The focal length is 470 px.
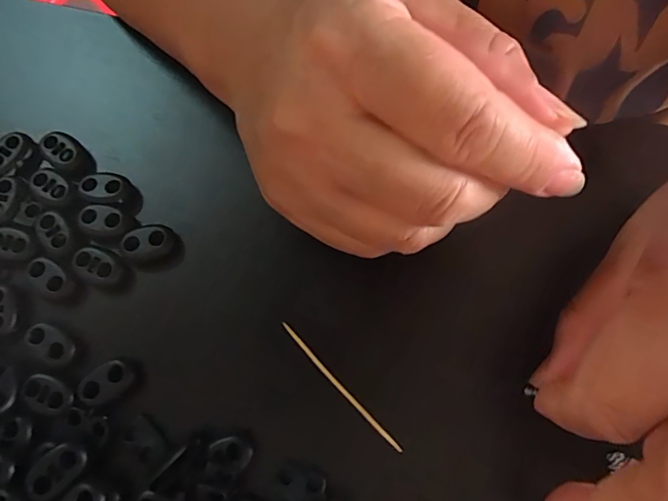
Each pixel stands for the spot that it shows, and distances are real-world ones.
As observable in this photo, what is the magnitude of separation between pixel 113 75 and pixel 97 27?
6.5 centimetres

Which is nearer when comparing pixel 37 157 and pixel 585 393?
pixel 585 393

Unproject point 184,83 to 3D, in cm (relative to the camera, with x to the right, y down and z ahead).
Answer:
(-24.8, -27.7, 78.2)

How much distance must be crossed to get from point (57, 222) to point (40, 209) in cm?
1.2

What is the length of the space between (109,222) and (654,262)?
191 millimetres

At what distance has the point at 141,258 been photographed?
0.191 meters

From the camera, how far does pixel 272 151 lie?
0.131 meters

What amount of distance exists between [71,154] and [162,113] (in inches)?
24.20

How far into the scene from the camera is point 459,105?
4.27 inches

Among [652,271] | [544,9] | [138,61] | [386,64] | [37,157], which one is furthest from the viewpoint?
[138,61]

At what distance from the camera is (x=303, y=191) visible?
13.6 cm

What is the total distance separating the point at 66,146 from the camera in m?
0.202

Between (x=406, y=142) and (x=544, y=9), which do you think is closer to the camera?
(x=406, y=142)

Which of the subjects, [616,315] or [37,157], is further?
[37,157]

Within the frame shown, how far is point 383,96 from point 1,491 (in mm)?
177

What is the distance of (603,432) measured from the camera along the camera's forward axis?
13.3 centimetres

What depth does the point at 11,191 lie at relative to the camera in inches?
7.85

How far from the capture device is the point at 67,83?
2.108ft

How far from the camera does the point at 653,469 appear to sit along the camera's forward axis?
118mm

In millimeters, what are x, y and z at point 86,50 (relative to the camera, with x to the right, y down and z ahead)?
(-345, -279, 656)

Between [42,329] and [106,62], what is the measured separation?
2.065 feet

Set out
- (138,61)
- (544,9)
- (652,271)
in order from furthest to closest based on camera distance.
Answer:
(138,61), (544,9), (652,271)

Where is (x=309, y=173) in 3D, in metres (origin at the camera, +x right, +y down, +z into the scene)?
(-0.007, -0.021, 0.129)
